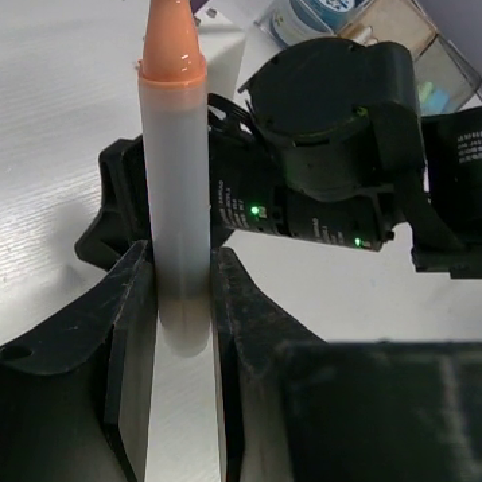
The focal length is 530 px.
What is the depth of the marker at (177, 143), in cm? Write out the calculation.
Physical span ≈ 1.3 cm
Endpoints: (144, 144), (206, 143)
Span in pixels = sqrt((206 - 144)^2 + (144 - 143)^2) = 62 px
Distance from the camera = focal length * physical span / span in pixels = 530 * 1.3 / 62 = 11.1 cm
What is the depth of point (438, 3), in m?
0.788
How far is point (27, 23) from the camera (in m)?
0.457
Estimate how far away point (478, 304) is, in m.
0.559
